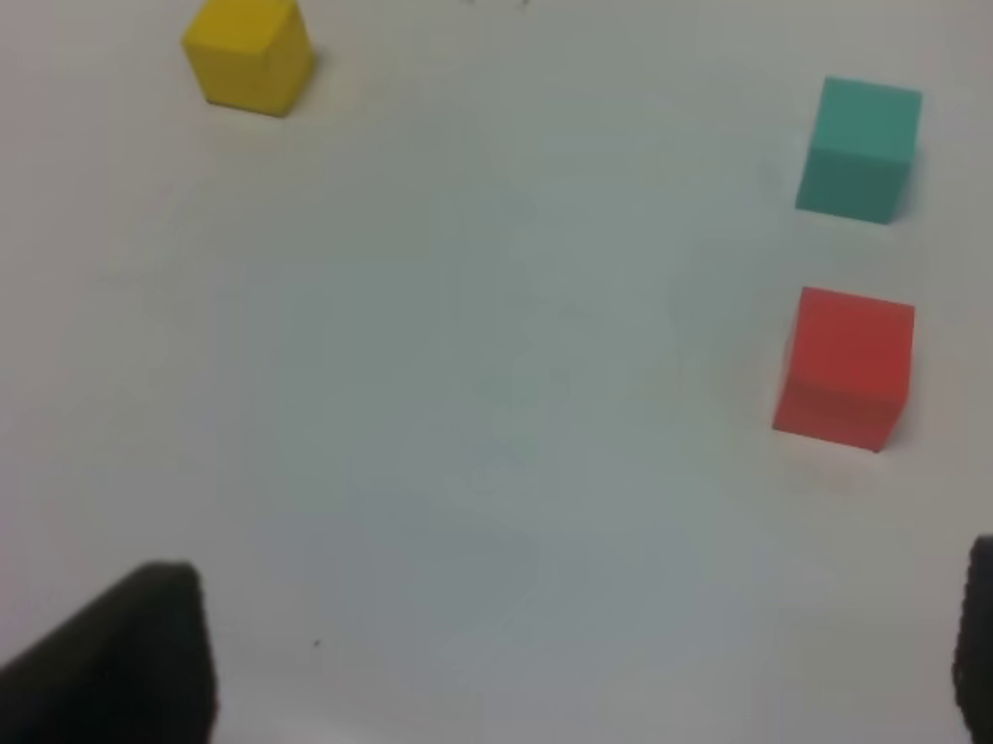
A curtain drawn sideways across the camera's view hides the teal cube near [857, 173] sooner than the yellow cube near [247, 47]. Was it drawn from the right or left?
right
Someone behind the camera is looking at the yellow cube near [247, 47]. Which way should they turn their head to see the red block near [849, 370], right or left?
right
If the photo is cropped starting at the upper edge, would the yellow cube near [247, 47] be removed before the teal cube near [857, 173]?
yes
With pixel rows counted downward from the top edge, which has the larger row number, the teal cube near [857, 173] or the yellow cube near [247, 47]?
the teal cube
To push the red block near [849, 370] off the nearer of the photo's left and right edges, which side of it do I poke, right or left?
left
